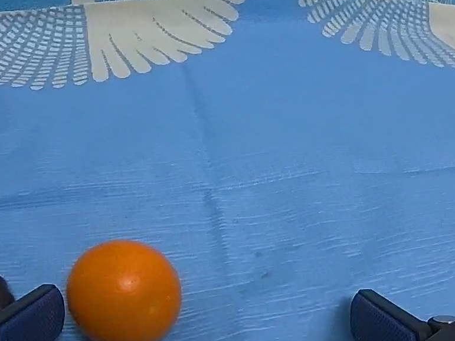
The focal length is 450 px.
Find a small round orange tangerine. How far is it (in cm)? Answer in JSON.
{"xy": [122, 292], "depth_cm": 13.2}
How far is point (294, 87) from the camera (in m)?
0.267
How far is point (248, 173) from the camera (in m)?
0.207
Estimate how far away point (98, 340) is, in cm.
13.5
